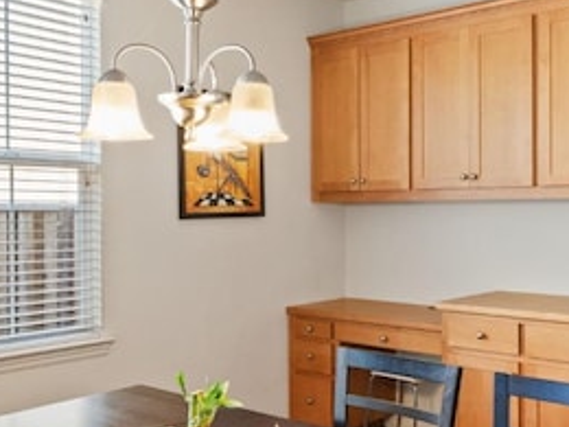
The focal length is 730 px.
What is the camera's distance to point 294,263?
442cm

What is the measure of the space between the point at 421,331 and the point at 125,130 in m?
2.30

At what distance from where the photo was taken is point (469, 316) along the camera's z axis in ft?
11.3

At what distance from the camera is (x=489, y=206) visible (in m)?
4.01

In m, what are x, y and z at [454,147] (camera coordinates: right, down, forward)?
(0.90, -0.35, 3.79)

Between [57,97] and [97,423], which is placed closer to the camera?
[97,423]

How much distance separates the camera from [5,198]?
3.22m

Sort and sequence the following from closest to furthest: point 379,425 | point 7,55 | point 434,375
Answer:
point 434,375 < point 7,55 < point 379,425

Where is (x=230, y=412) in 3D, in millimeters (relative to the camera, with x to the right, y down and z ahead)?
(-163, 638, 2382)

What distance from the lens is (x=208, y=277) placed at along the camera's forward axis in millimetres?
3957

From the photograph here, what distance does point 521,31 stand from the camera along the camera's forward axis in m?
3.49

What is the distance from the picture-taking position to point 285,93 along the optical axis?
437 centimetres

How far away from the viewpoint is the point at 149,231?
3.69 meters

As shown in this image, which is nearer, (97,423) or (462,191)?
(97,423)

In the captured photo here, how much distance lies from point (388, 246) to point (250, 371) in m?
1.13

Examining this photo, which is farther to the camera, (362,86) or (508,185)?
(362,86)

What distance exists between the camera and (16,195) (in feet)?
10.7

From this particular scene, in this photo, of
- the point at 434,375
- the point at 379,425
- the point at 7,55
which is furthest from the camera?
the point at 379,425

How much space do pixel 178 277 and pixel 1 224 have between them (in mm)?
927

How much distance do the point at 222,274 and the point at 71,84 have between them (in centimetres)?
125

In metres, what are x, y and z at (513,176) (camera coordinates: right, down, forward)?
(1.14, -0.18, 3.53)

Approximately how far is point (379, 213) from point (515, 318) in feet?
4.81

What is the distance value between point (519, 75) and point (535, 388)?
208 centimetres
